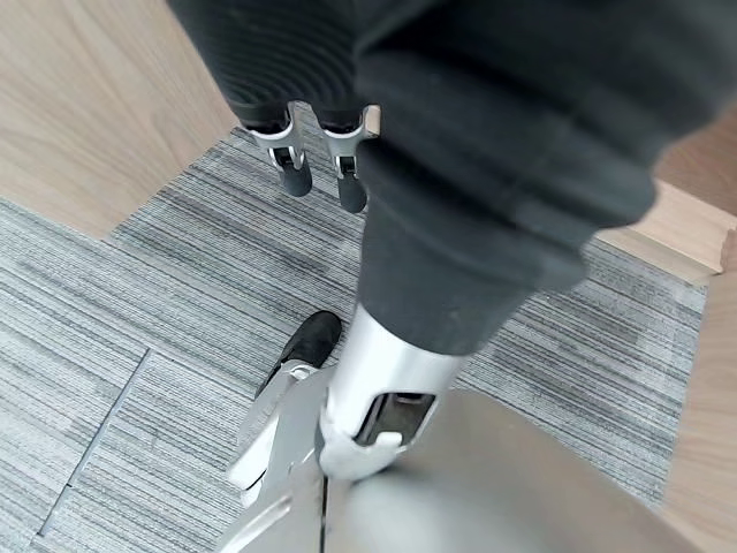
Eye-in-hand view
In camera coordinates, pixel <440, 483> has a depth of 108 millimeters.
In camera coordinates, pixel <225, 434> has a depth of 561 millimeters.
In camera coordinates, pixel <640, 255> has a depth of 623 millimeters.
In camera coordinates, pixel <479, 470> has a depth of 115 millimeters.
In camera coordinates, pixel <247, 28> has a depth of 78 millimeters.
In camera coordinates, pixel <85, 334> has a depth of 572 millimeters.
